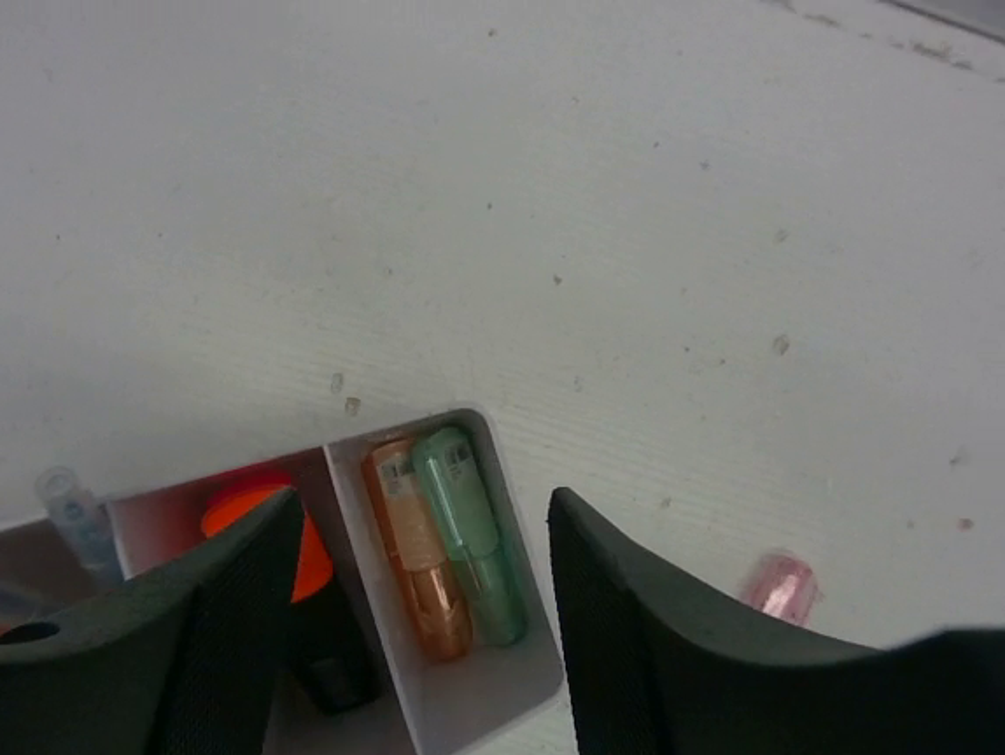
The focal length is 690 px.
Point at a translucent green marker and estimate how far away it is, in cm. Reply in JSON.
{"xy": [447, 468], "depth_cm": 21.2}
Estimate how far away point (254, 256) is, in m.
0.278
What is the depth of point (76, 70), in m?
0.280
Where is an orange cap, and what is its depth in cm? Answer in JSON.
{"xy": [317, 573], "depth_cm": 19.1}
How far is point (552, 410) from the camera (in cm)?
27.9
